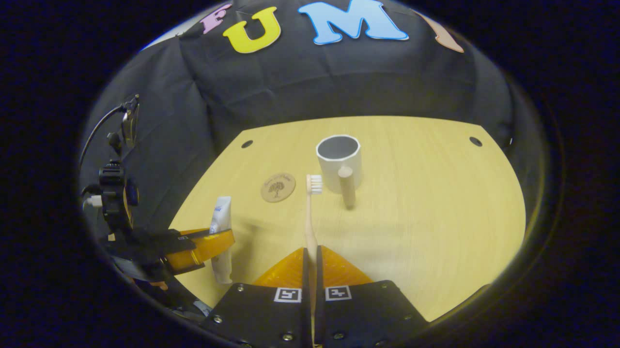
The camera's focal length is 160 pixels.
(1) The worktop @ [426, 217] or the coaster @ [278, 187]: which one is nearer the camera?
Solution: worktop
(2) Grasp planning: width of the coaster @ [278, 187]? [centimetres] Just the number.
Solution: 9
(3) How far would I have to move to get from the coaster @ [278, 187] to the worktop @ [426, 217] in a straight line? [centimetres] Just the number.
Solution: 32
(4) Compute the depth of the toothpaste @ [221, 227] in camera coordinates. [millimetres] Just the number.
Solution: 181
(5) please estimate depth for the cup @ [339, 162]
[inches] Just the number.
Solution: 9
